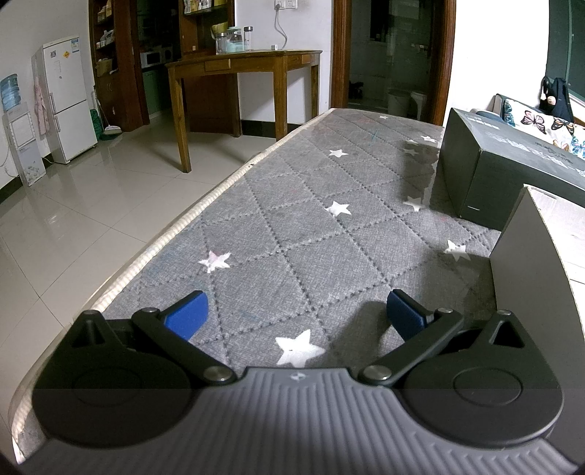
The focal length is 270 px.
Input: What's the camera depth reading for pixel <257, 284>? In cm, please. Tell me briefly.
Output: Somewhere near 16.8 centimeters.
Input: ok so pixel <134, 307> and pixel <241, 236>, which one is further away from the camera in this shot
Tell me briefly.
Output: Pixel <241, 236>, by depth.
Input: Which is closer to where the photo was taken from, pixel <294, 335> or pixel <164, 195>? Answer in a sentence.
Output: Pixel <294, 335> is nearer the lens.
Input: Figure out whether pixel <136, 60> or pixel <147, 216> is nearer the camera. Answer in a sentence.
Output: The closer one is pixel <147, 216>.
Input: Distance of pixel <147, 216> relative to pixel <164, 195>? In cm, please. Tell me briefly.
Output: 22.9 centimeters
